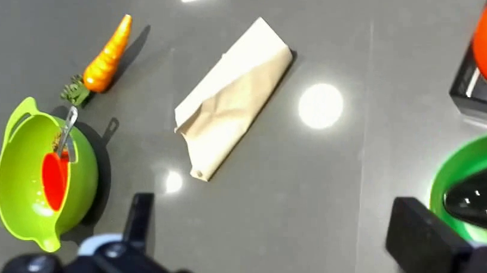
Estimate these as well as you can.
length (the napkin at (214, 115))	17.0 centimeters
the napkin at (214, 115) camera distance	50.5 centimeters
